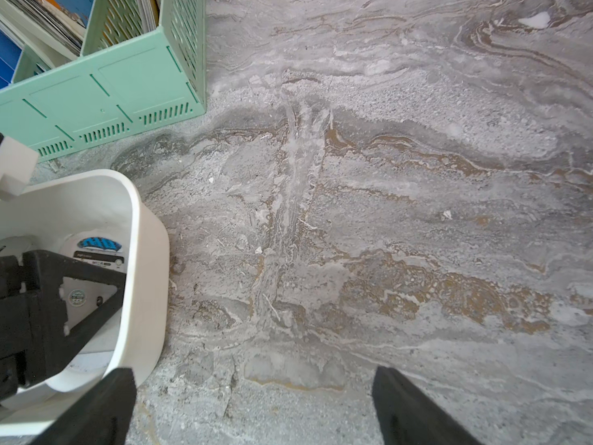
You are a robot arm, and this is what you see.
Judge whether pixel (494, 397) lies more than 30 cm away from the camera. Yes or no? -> no
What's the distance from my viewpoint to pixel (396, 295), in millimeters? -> 203 mm
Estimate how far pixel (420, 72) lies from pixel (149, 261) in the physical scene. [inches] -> 11.1 in
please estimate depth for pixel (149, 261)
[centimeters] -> 18.1 cm
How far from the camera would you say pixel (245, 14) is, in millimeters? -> 349 mm
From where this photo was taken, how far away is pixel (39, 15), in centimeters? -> 22.1 cm
